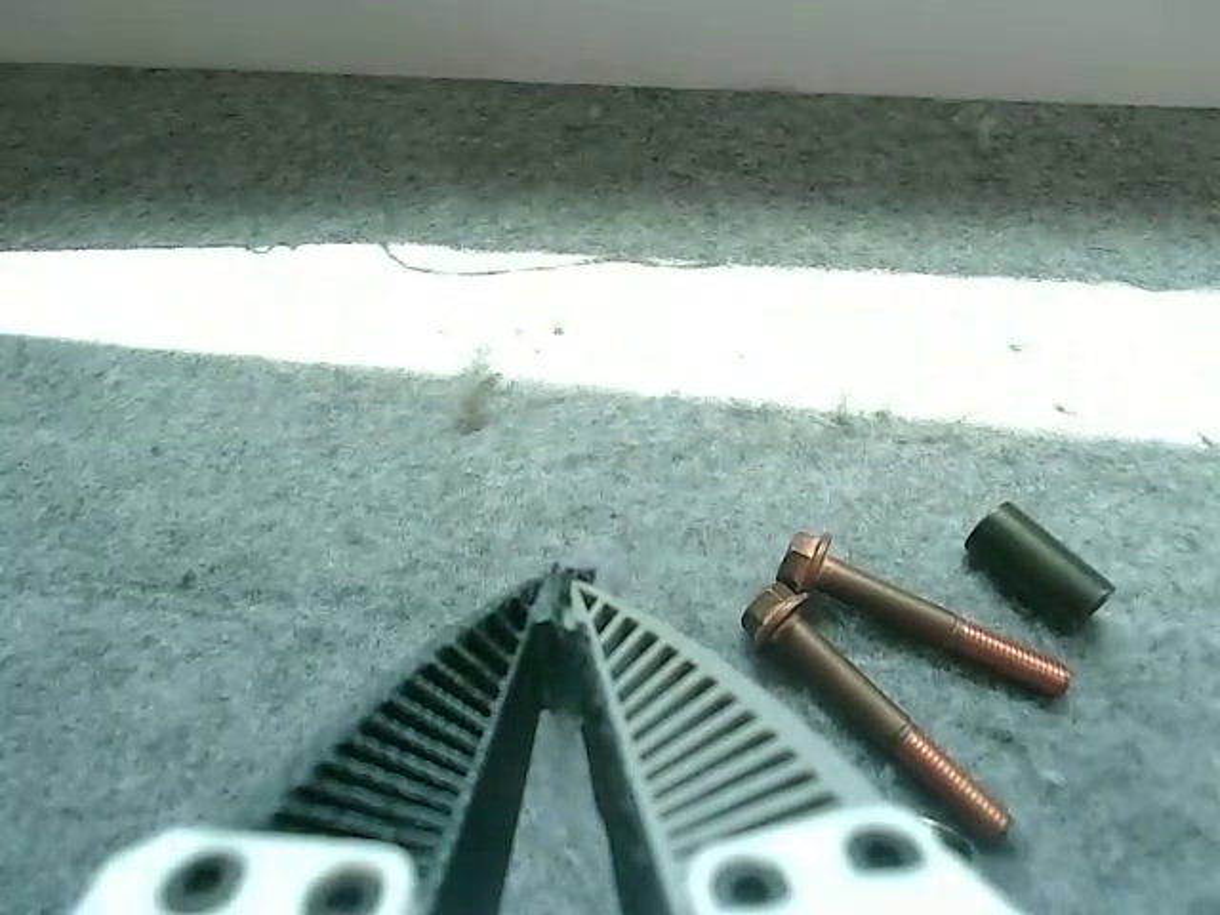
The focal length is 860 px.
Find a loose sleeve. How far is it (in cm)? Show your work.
Position in the image: (1039, 563)
Opposite edges: (1014, 597), (1059, 540)
Size in pixels = sqrt((1059 - 1014)^2 + (597 - 540)^2) = 73 px
True size: about 1.9 cm
Depth = focal length * true size / size in pixels = 860 * 1.9 / 73 = 22.4 cm
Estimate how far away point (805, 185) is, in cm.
36.4
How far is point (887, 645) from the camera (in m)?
0.23
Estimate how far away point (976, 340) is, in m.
0.30
